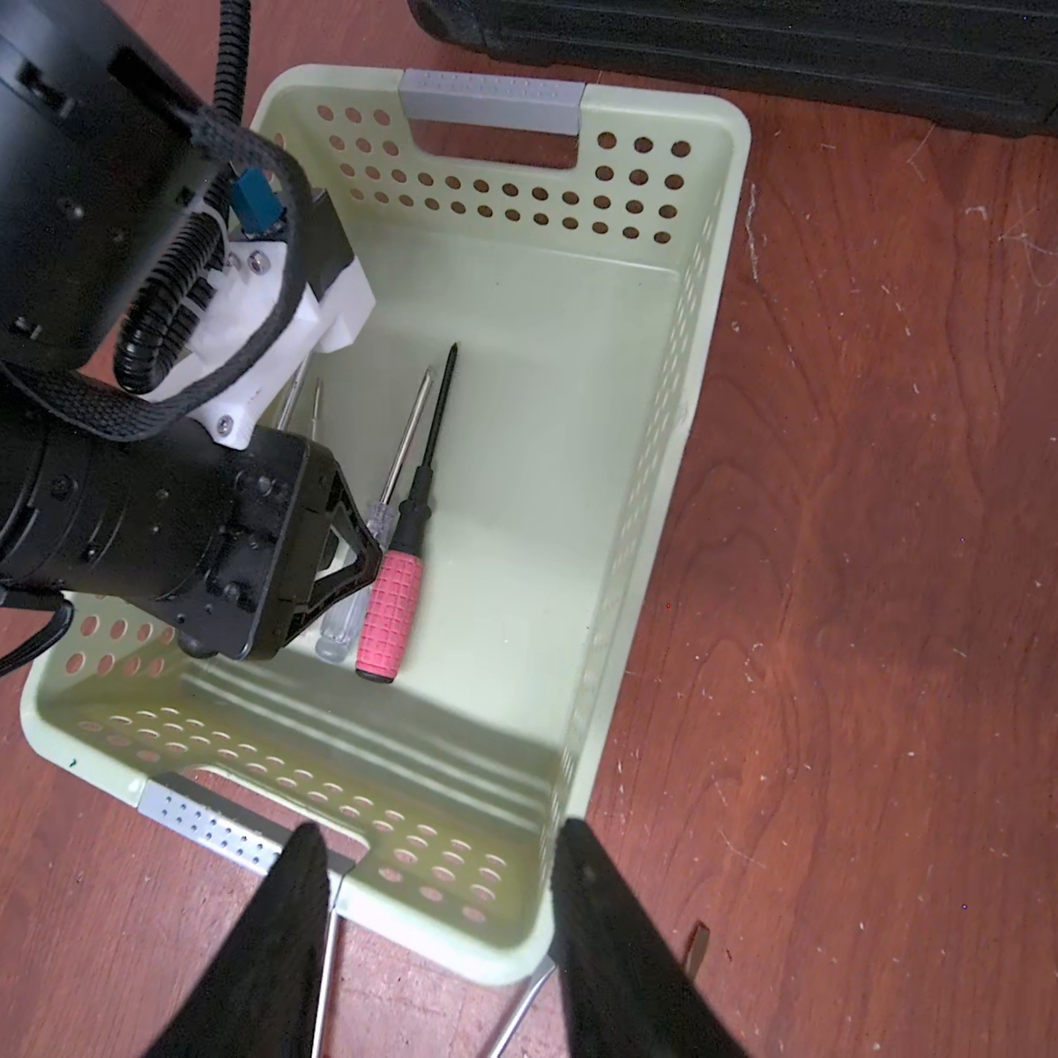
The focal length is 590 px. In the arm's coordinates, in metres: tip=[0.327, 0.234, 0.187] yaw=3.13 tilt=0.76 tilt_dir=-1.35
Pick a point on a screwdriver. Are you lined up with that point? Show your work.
Screwdriver: at (394, 604)
Going straight down, the gripper lands at: (537, 759)
Error right in the image ~ -0.062 m
Error up in the image ~ 0.061 m
Image right, in the arm's axes = (cos(yaw), sin(yaw)) = (cos(3.13), sin(3.13)) = (-1.000, 0.012)
Image up, in the arm's axes = (-sin(yaw), cos(yaw)) = (-0.012, -1.000)
Move = error right * image right + error up * image up = -0.062 * (-1.000, 0.012) + 0.061 * (-0.012, -1.000) = (0.061, -0.062) m
New position = tip + move = (0.327, 0.234) + (0.061, -0.062) = (0.388, 0.172) m
Length of the move = sqrt(0.061**2 + (-0.062)**2) = 0.087 m
Lined up (within 0.02 m)? 0.087 >= 0.02, so no
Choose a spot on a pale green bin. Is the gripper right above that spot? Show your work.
Pale green bin: at (447, 765)
Going straight down, the gripper lands at: (537, 759)
Error right in the image ~ -0.040 m
Error up in the image ~ -0.004 m
Image right, in the arm's axes = (cos(yaw), sin(yaw)) = (cos(3.13), sin(3.13)) = (-1.000, 0.012)
Image up, in the arm's axes = (-sin(yaw), cos(yaw)) = (-0.012, -1.000)
Move = error right * image right + error up * image up = -0.040 * (-1.000, 0.012) + (-0.004) * (-0.012, -1.000) = (0.040, 0.004) m
New position = tip + move = (0.327, 0.234) + (0.040, 0.004) = (0.367, 0.238) m
Length of the move = sqrt(0.040**2 + 0.004**2) = 0.040 m
Lined up (within 0.02 m)? 0.040 >= 0.02, so no
